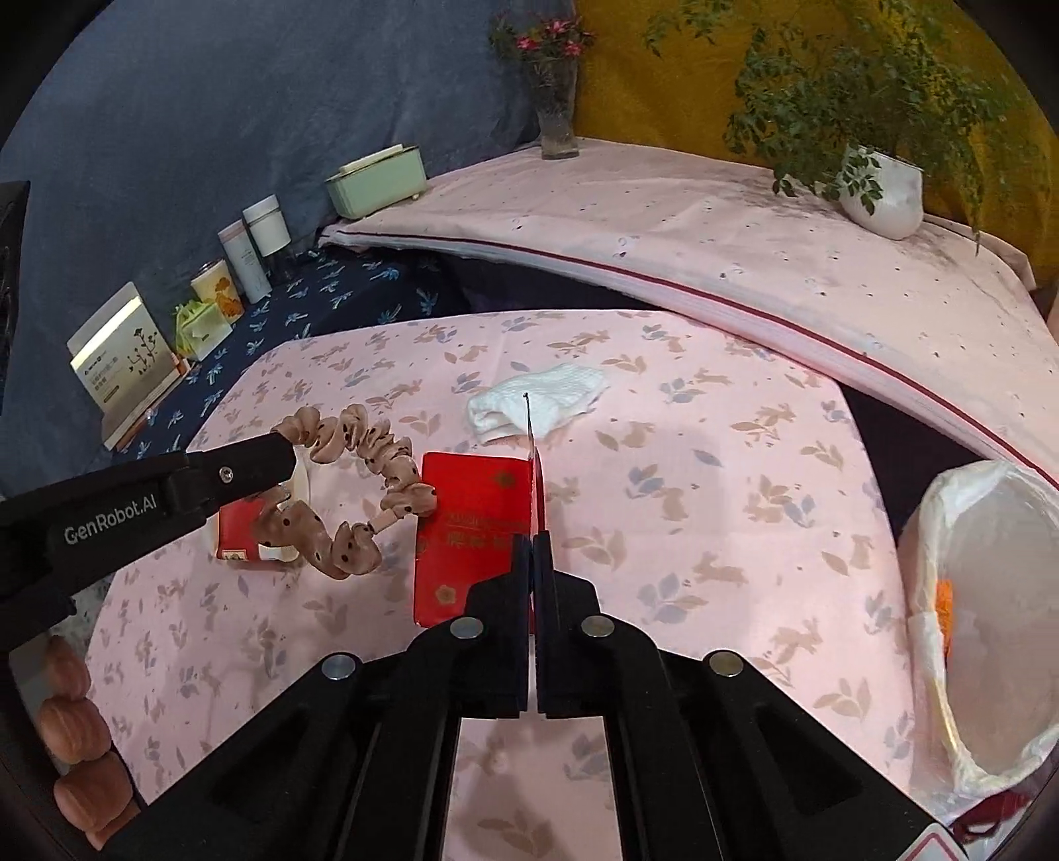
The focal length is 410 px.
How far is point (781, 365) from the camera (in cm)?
28.6
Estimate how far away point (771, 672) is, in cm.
14.9
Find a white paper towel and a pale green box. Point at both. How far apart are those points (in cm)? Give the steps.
White paper towel: pixel (560, 393), depth ≈ 27.1 cm
Pale green box: pixel (365, 187), depth ≈ 63.8 cm
Gap in the image plane ≈ 58.2 cm
Depth gap = 63.8 − 27.1 = 36.7 cm
Total distance = √(gap in the image plane² + depth gap²) = √(58.2² + 36.7²) = 68.8 cm
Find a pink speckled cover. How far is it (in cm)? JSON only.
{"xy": [715, 501], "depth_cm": 21.9}
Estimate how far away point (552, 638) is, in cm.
8.0
